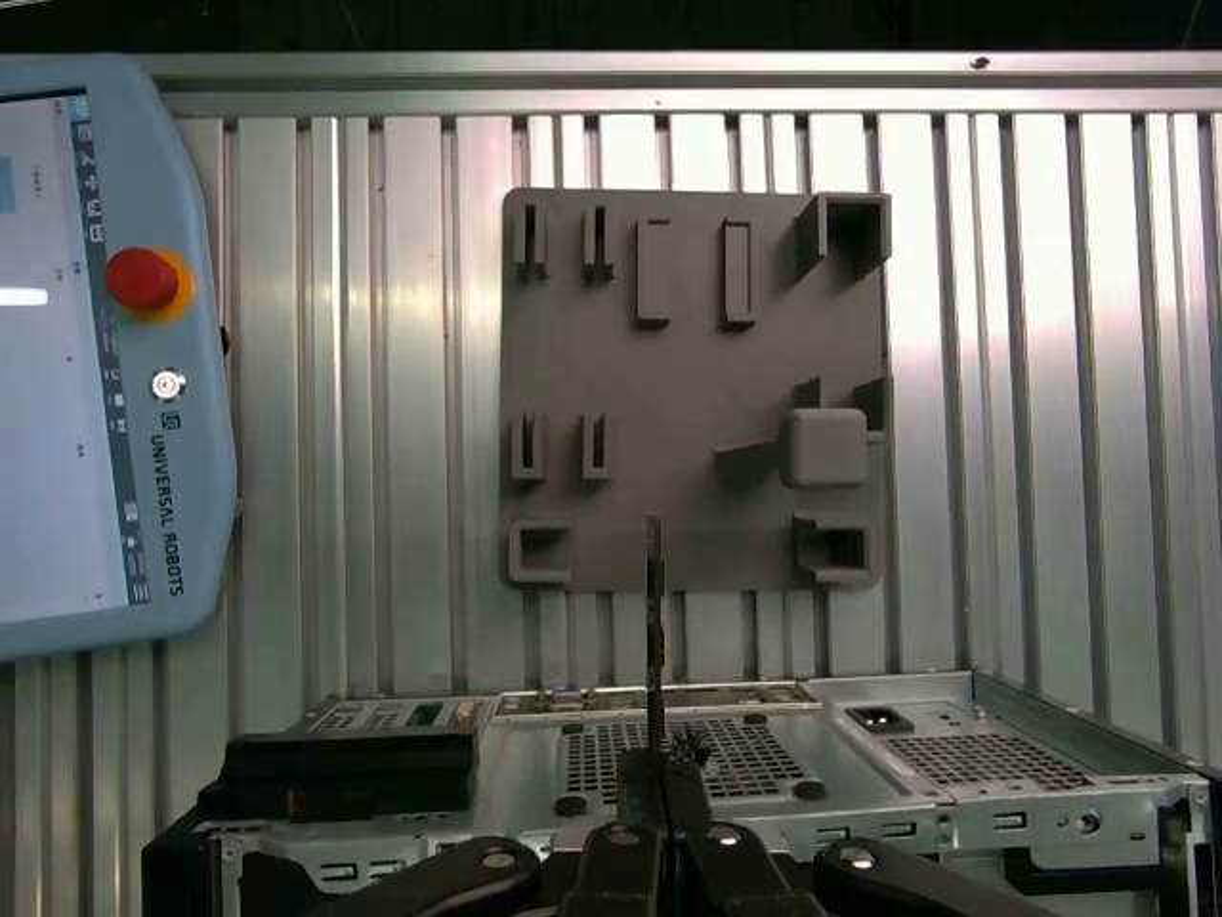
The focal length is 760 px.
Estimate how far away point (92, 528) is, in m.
0.370
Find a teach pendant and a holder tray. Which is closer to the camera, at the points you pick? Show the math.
Teach pendant: at (98, 363), depth ≈ 37.1 cm
Holder tray: at (688, 383), depth ≈ 40.9 cm
Depths: 37.1 < 40.9
Answer: teach pendant
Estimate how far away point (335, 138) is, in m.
0.411
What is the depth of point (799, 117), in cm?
42.8
